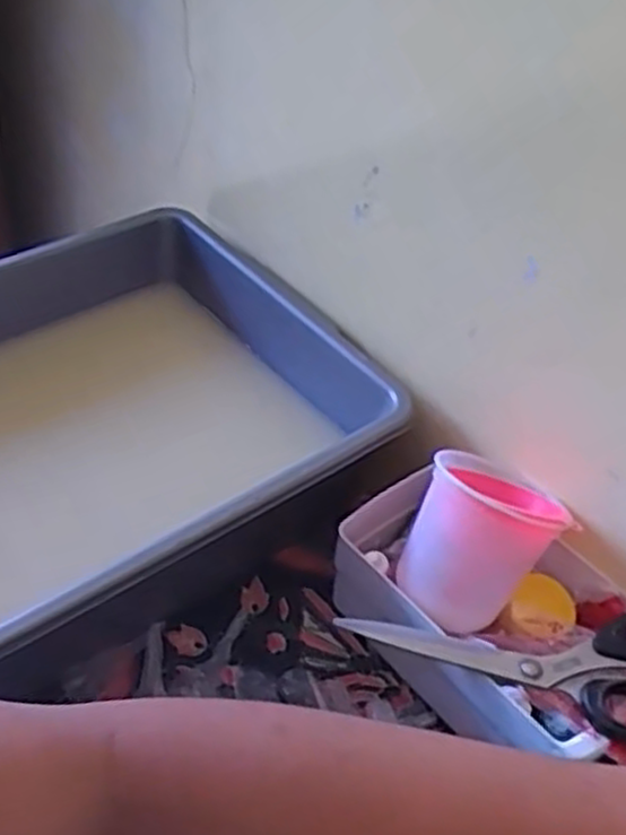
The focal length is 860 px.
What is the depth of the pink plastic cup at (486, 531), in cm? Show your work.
Edges: (525, 482), (417, 606)
Physical size ≈ 10.2 cm
Apparent size = √((525 - 417)² + (606 - 482)²) = 164 px
Depth = focal length × physical size / apparent size = 860 × 10.2 / 164 = 53.5 cm
